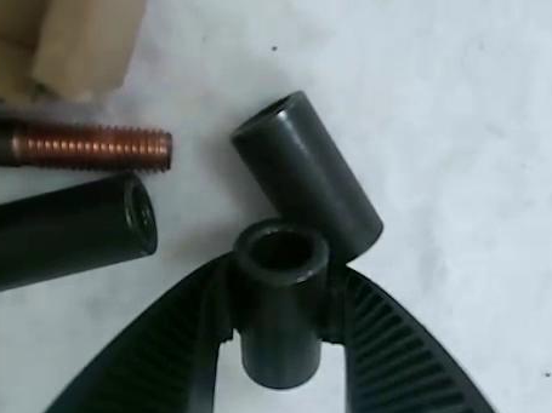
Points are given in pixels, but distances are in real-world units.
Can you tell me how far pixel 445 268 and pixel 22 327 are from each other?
10.7 centimetres

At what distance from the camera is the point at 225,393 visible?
0.491ft

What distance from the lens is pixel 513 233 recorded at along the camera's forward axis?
0.138 m

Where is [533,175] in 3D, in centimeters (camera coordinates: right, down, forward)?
(6.4, -0.8, 13.4)

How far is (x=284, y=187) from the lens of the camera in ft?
0.407

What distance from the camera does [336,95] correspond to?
129 millimetres

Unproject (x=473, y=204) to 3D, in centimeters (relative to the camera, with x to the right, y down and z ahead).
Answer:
(5.0, -0.1, 13.7)

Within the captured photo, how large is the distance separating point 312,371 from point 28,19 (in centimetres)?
9.8

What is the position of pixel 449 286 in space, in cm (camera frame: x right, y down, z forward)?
(4.6, 2.1, 14.2)

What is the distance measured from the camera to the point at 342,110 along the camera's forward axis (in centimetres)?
13.0

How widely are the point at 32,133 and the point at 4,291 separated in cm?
3.5

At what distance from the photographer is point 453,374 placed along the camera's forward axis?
3.72 inches

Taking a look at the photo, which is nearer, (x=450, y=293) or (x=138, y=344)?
(x=138, y=344)

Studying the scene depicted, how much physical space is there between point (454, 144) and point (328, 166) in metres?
0.034

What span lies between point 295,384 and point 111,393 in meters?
0.049

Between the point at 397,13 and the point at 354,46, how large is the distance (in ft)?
0.039

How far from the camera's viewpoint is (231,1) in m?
0.125

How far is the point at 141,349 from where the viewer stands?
102mm

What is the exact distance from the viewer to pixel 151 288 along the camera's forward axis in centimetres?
13.9
